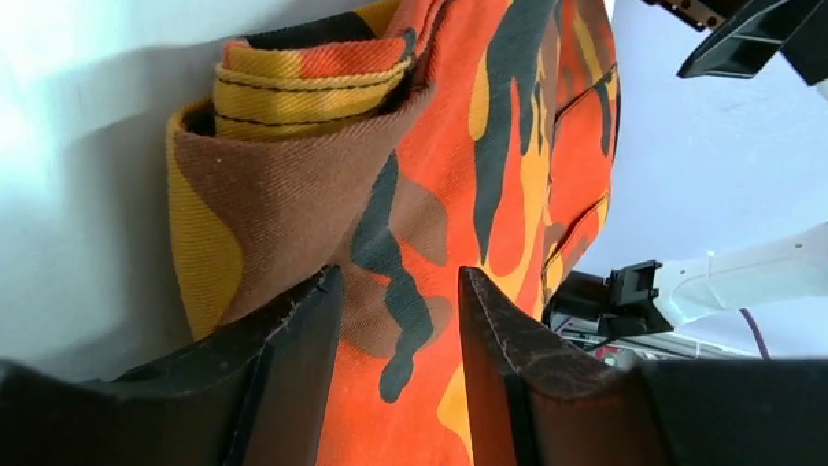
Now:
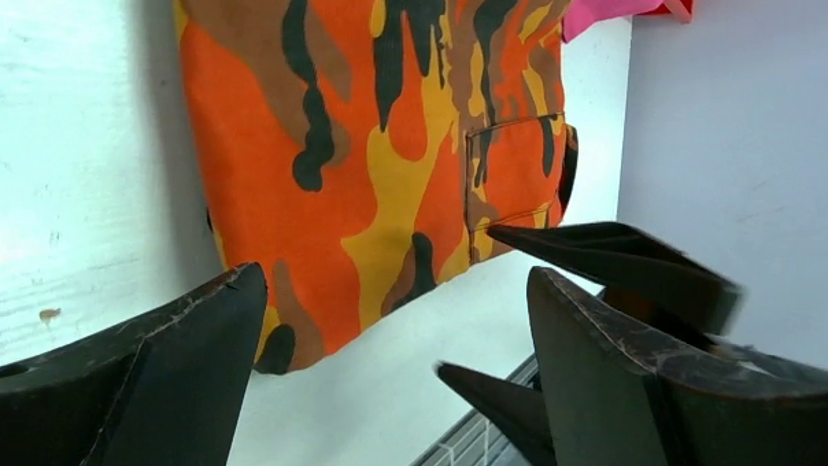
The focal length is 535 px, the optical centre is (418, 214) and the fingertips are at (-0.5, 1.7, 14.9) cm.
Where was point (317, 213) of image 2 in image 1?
[407, 409]
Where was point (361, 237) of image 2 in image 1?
[450, 390]
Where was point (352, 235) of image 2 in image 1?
[443, 395]
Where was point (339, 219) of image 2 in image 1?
[432, 396]
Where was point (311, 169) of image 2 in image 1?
[401, 366]
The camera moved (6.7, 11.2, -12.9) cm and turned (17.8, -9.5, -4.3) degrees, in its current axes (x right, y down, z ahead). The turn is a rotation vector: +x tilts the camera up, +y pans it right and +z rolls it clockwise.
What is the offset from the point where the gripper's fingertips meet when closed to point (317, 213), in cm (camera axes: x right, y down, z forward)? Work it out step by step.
Same point in image 1: (407, 409)
Lens distortion: small
Corrected for the turn = (407, 409) rotated by (-17.8, 9.5, 4.3) degrees = (479, 634)
Disparity in y = 634 - 213 = 421 px
Pixels from centre = 634 - 214 = 420 px
Depth = (focal length × move down - pixels from centre × move ahead) / disparity = (535 × 11.2 - 420 × (-12.9)) / 421 = (5992 - (-5418)) / 421 = 11410 / 421 = 27.1 cm
Right of the camera = (x - centre x) × depth / focal length = (317 - 418) × 27.1 / 535 = -5.1 cm
Down from the camera = (y - centre y) × depth / focal length = (213 - 214) × 27.1 / 535 = -0.1 cm
From the fingertips = (right, down, depth) - fingertips = (-5.1, -0.1, 27.1) - (-0.5, 1.7, 14.9) = (-4.6, -1.8, 12.2) cm
Between the fingers? no
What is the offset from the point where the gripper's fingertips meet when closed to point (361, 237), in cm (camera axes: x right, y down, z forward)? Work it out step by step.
Same point in image 1: (450, 390)
Lens distortion: small
Corrected for the turn = (450, 390) rotated by (-17.8, 9.5, 4.3) degrees = (532, 617)
Disparity in y = 617 - 237 = 380 px
Pixels from centre = 617 - 214 = 403 px
Depth = (focal length × move down - pixels from centre × move ahead) / disparity = (535 × 11.2 - 403 × (-12.9)) / 380 = (5992 - (-5198.7)) / 380 = 11190.7 / 380 = 29.4 cm
Right of the camera = (x - centre x) × depth / focal length = (361 - 418) × 29.4 / 535 = -3.1 cm
Down from the camera = (y - centre y) × depth / focal length = (237 - 214) × 29.4 / 535 = 1.3 cm
From the fingertips = (right, down, depth) - fingertips = (-3.1, 1.3, 29.4) - (-0.5, 1.7, 14.9) = (-2.6, -0.4, 14.5) cm
Between the fingers? no
